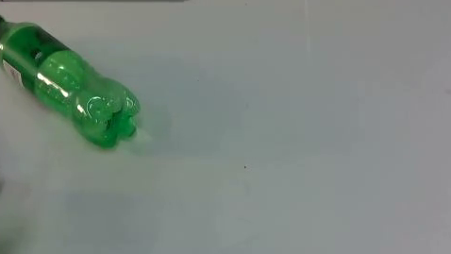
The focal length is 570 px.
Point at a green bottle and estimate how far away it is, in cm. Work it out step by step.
Position in the image: (101, 107)
Endpoints: (38, 98), (73, 52)
Apparent size = √((73 - 38)² + (98 - 52)²) = 58 px
Actual size ≈ 5.7 cm
Distance from the camera = focal length · actual size / apparent size = 570 · 5.7 / 58 = 56.0 cm
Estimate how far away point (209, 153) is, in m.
0.55
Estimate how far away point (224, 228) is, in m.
0.49
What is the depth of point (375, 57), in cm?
62.6
